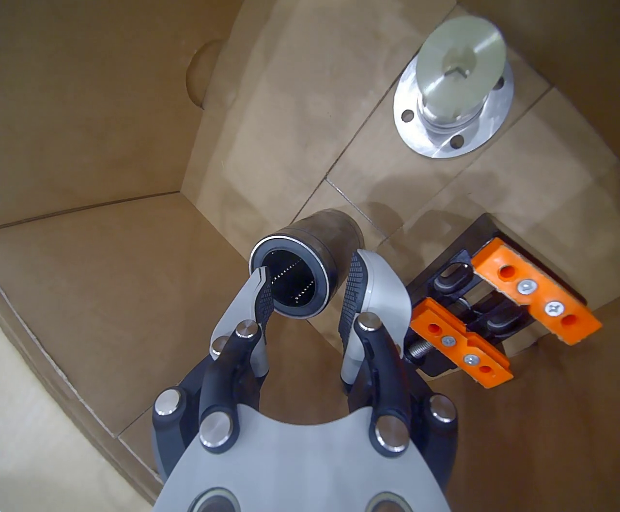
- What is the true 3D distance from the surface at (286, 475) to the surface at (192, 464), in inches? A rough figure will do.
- 1 inch
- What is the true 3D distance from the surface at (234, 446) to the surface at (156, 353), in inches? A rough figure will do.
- 5 inches
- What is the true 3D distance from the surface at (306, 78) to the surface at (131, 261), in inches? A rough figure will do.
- 7 inches
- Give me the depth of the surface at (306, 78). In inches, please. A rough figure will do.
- 6 inches
